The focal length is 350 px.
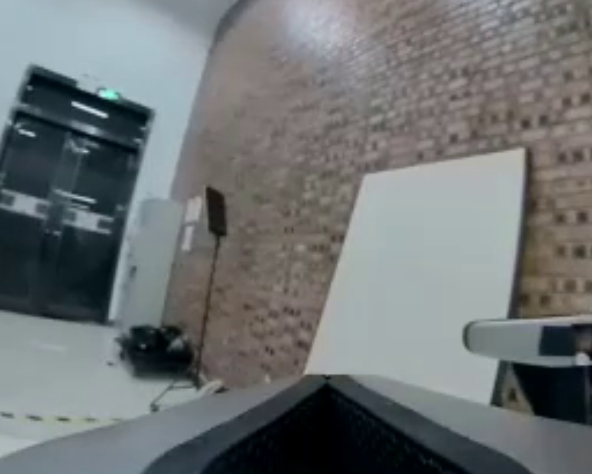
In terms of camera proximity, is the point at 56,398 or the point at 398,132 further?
the point at 56,398

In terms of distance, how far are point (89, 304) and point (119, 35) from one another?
4000mm

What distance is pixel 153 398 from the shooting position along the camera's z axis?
259.2 cm

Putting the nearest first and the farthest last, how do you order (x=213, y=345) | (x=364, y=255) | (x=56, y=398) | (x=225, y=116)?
(x=364, y=255), (x=56, y=398), (x=213, y=345), (x=225, y=116)

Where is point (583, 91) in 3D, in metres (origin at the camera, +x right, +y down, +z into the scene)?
(1.140, -0.562, 1.056)

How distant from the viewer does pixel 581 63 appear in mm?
1065

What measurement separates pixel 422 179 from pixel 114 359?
3.383 m

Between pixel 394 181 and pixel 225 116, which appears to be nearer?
pixel 394 181

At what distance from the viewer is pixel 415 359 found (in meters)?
1.235

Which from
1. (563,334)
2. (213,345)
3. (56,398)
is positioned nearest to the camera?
(563,334)

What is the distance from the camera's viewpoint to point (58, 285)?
14.255 ft

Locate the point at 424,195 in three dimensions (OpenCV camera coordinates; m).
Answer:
(0.584, -0.186, 1.519)

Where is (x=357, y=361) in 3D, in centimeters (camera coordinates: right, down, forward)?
(25.4, 53.2, 143.6)

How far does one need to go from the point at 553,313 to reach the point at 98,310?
17.165ft

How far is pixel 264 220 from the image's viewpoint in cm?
276.0

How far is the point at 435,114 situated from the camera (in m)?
1.639

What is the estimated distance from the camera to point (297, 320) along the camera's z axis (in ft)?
7.265

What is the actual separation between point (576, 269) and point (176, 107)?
557.8 centimetres

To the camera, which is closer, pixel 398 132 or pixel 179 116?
pixel 398 132

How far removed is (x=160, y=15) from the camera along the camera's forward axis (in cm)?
491.9

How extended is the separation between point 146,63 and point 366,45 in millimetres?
4145

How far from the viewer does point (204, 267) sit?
352.5 centimetres

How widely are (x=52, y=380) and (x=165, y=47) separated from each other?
4947 millimetres
